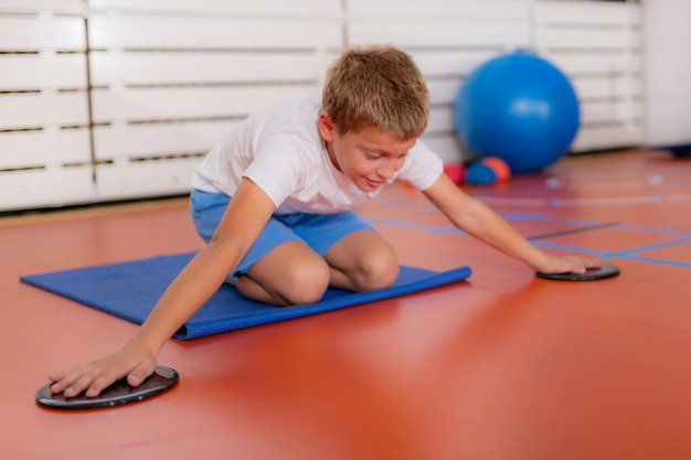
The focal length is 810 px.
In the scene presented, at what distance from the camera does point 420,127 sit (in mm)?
1815

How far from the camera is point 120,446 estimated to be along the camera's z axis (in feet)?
4.31

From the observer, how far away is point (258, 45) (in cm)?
489

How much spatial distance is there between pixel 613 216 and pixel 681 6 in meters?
3.60

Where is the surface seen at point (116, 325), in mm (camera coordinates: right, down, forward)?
(-581, 244, 2051)

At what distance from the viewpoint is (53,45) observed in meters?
4.18

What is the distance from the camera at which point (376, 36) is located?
5.42 m

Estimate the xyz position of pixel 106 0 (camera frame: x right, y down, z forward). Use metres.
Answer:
(-1.28, -1.23, 4.32)

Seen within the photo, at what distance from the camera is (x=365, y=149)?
1819 mm

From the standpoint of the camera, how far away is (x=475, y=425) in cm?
135

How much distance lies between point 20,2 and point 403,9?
99.9 inches

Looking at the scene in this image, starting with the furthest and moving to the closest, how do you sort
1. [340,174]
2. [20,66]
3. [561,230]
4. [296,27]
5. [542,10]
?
[542,10] → [296,27] → [20,66] → [561,230] → [340,174]

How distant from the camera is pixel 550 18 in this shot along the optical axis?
20.8ft

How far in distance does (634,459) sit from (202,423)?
2.31 ft

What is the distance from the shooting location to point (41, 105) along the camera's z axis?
4180 mm

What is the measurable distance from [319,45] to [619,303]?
3459 mm

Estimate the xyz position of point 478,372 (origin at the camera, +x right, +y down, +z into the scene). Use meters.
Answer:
(0.27, 0.28, 1.61)

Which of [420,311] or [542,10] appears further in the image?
[542,10]

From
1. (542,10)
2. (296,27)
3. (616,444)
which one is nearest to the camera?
(616,444)

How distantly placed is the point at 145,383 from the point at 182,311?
154mm

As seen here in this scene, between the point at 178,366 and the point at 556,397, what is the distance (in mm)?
778

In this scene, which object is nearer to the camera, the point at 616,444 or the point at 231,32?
the point at 616,444

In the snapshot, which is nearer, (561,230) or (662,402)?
(662,402)
